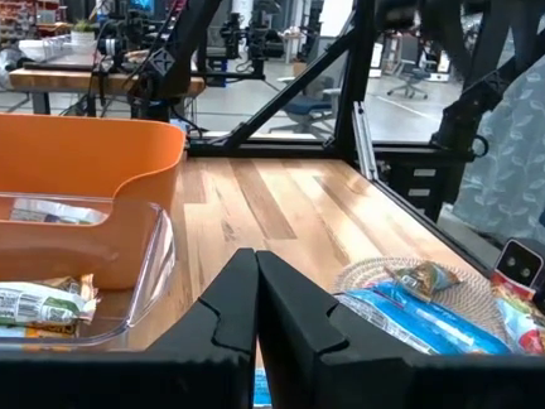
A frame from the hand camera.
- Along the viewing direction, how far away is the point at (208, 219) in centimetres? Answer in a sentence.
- Along the camera's viewing axis, the point at (208, 219) is 52.0 centimeters out.
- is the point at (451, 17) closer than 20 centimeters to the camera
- no
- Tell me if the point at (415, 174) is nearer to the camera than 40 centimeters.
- no
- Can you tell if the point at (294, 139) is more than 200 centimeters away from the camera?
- no
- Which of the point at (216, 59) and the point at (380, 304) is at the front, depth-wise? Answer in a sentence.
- From the camera's viewpoint, the closer of the point at (216, 59) and the point at (380, 304) is the point at (380, 304).
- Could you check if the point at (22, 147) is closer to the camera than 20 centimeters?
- no
